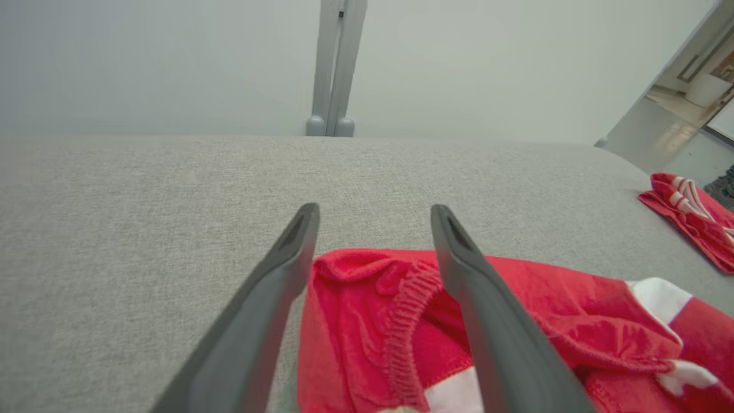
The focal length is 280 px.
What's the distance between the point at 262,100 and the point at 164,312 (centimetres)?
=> 48.7 cm
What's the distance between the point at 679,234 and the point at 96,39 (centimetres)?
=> 86.8 cm
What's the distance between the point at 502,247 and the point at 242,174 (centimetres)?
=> 23.0 cm
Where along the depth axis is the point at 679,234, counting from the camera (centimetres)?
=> 33.0 cm
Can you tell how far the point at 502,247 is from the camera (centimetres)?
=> 23.4 cm
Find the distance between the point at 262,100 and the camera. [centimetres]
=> 54.9 cm
